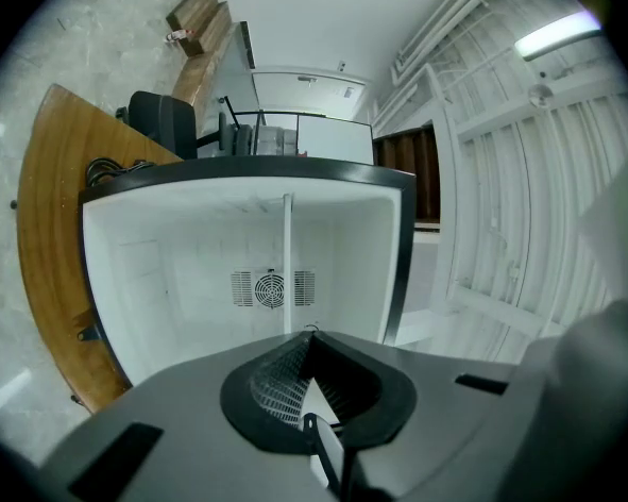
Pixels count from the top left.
Give the pixel coordinates of the round fan grille. (Use 'skip' if it's out of view.)
Answer: column 270, row 289
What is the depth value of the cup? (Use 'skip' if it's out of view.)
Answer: skip
